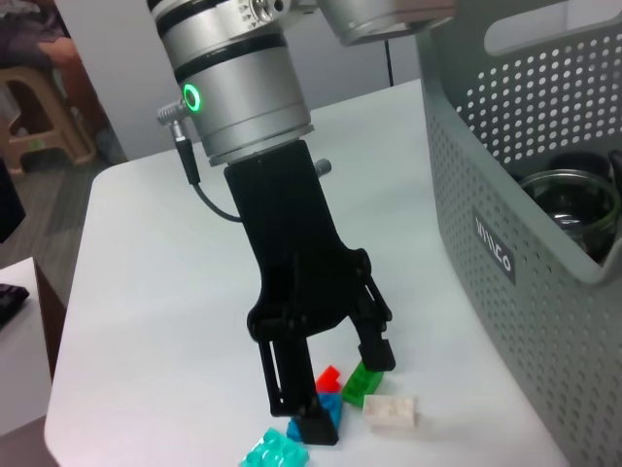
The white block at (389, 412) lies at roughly 14.4 inches from the camera.
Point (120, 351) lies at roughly 18.6 inches from the camera.
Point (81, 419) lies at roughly 16.8 inches from the camera.
